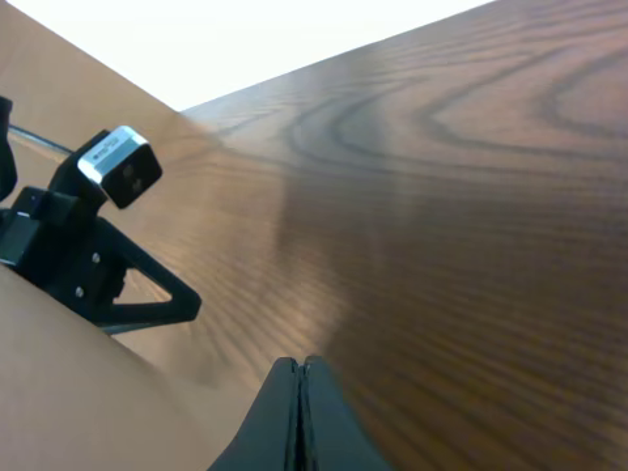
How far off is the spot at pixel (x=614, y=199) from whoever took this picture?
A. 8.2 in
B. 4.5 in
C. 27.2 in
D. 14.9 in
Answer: A
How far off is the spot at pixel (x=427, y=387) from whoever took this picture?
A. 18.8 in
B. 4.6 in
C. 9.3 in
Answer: C
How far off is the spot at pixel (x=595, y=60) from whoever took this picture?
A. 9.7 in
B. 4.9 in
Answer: A
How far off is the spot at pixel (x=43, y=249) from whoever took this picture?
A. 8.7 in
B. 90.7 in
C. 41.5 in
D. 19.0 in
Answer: A
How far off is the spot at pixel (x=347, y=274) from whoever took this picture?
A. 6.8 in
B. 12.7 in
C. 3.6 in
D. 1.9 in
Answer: B
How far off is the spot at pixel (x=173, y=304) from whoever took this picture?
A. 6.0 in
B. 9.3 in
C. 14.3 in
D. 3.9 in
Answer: B
